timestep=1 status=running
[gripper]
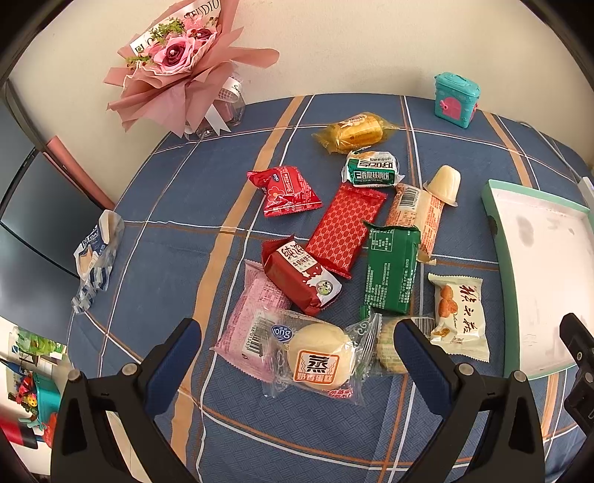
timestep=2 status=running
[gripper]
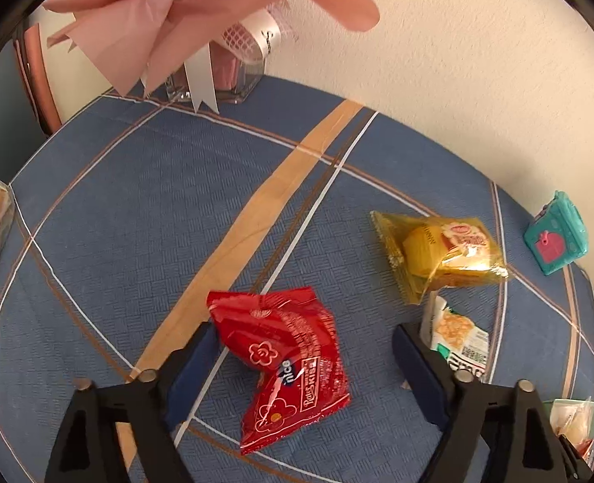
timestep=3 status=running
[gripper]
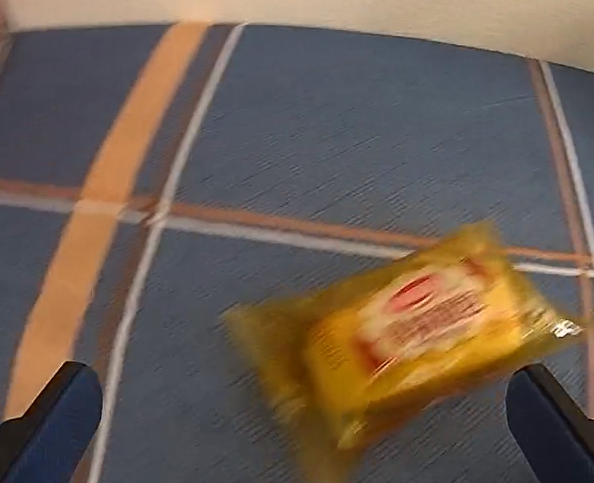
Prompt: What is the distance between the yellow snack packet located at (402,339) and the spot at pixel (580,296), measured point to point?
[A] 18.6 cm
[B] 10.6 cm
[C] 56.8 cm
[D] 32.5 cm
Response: B

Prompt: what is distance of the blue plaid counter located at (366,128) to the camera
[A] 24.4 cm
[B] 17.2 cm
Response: A

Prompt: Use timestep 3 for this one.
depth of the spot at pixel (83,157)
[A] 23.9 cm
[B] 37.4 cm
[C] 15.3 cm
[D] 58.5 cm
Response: A

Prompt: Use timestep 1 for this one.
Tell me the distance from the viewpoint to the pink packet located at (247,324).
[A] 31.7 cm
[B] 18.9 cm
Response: B

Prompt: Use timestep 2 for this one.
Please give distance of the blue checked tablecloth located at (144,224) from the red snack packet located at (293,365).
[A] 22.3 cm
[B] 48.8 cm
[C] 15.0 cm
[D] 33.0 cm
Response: C

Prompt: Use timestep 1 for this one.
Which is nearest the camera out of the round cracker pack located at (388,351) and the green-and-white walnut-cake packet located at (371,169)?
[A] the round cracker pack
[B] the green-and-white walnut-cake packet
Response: A

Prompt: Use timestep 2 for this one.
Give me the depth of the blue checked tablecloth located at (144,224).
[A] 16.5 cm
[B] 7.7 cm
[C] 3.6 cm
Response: A

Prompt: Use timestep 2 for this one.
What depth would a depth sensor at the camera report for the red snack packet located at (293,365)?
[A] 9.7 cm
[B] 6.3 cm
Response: A

